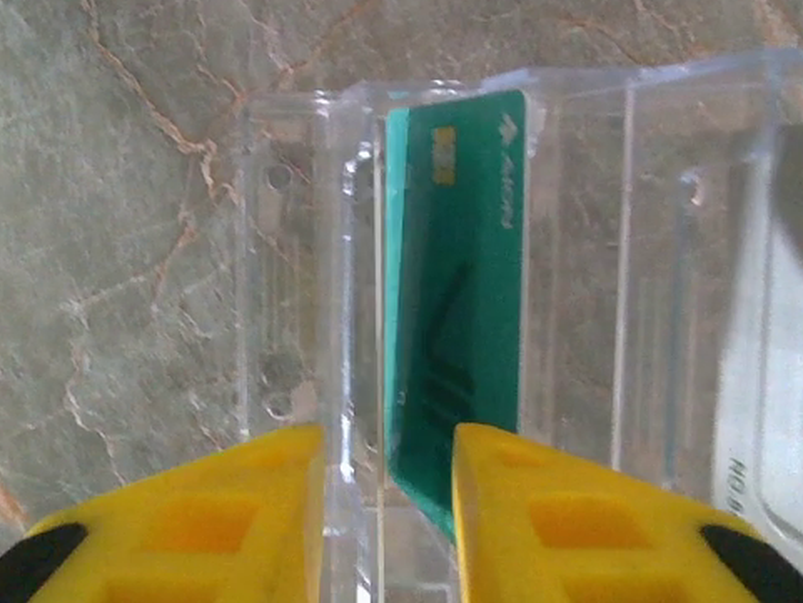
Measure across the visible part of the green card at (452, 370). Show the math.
Actual span ≈ 8.6 cm
Edges: (449, 540), (457, 99)
Apparent span = √((457 - 449)² + (540 - 99)²) = 441 px
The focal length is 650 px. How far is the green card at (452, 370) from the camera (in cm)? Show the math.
Depth = focal length × actual span / apparent span = 650 × 8.6 / 441 = 12.7 cm
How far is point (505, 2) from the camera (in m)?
0.176
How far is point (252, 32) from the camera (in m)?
0.170
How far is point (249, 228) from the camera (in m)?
0.173
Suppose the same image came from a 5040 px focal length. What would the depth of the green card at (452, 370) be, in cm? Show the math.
Depth = focal length × actual span / apparent span = 5040 × 8.6 / 441 = 98.3 cm
